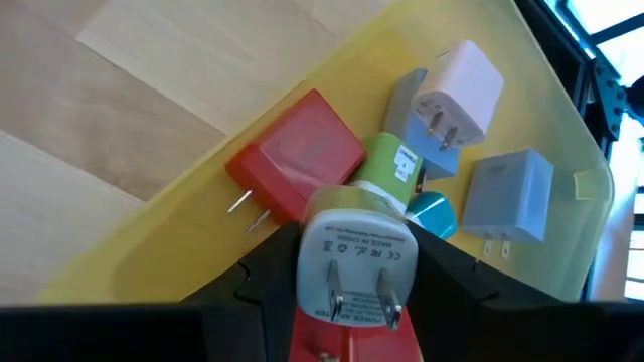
Need to know the nearer one: the grey two-pronged plug located at (351, 263) or point (24, 49).
A. the grey two-pronged plug located at (351, 263)
B. point (24, 49)
A
How far back from the lens is point (494, 257)?
A. 115 mm
B. 251 mm
B
How much farther than point (156, 26) is point (523, 131) from the camera?
A. 192 mm
B. 292 mm
C. 127 mm
D. 442 mm
C
Which lies at a shorter distance from the camera: point (275, 244) or point (264, 218)?
A. point (264, 218)
B. point (275, 244)
B
